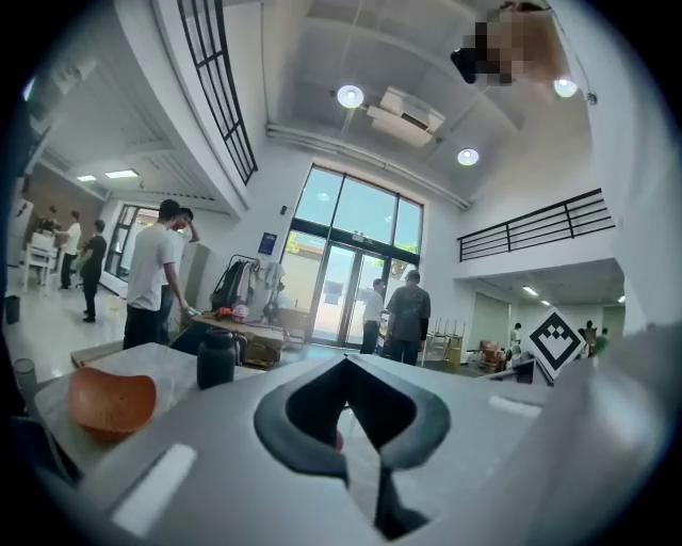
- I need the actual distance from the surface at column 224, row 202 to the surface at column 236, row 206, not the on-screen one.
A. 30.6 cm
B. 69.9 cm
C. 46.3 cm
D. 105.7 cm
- A.
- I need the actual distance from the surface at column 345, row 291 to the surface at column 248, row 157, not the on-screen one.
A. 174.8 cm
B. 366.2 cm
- B.
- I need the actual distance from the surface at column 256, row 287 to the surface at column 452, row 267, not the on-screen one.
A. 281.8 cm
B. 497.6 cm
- B.
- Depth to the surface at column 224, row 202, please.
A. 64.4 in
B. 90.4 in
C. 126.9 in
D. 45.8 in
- B.
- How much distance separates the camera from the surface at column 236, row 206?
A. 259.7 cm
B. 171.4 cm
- A.
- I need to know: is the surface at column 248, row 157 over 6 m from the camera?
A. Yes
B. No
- B.
